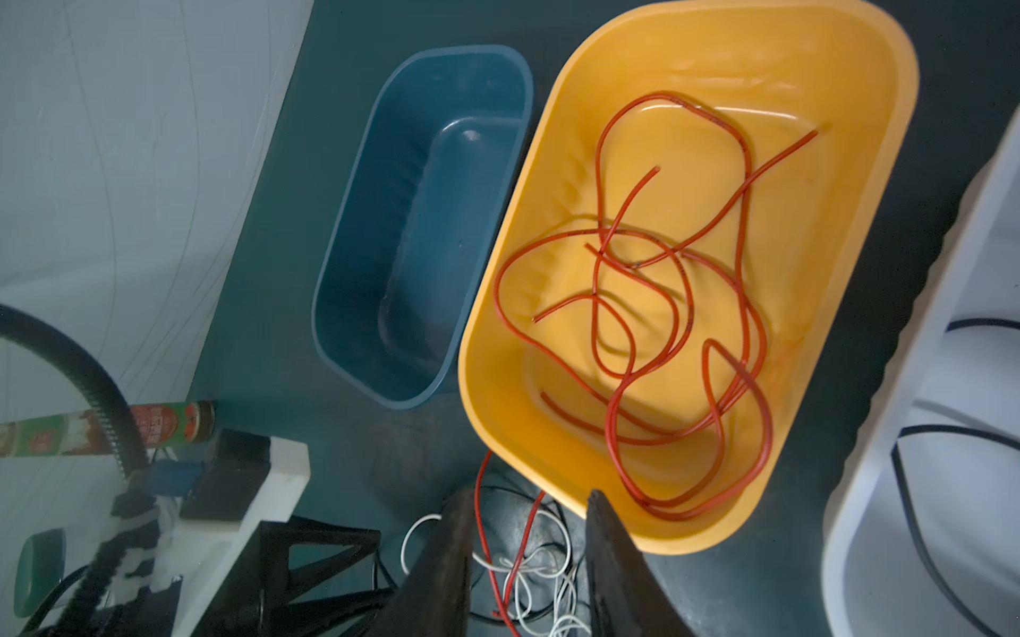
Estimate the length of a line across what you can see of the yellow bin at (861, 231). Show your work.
Physical span ≈ 16.3 cm
Opposite edges: (517, 183), (837, 309)
Span in the image = √((837 − 517)² + (309 − 183)²) = 344 px
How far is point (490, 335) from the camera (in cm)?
23.1
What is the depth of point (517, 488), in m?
0.260
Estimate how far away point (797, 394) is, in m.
0.138
